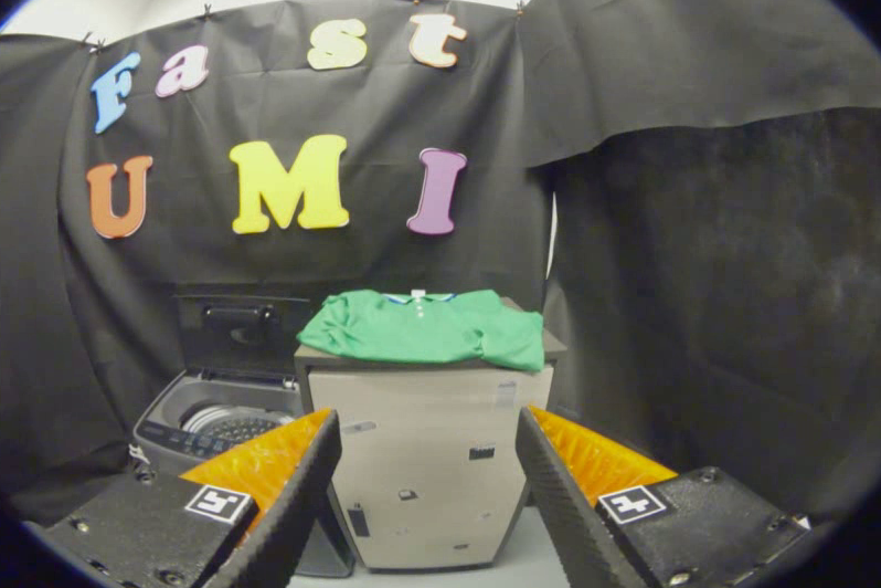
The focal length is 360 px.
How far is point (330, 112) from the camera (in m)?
0.922
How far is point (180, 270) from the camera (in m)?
0.938
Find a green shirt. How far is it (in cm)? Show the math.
Pixel: (442, 327)
Endpoints: (314, 317), (541, 332)
Size in pixels = sqrt((541 - 314)**2 + (332 - 317)**2) = 227 px
Actual size ~ 34.0 cm
Distance from the camera = focal length * actual size / size in pixels = 360 * 34.0 / 227 = 53.9 cm
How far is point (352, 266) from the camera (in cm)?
104.8
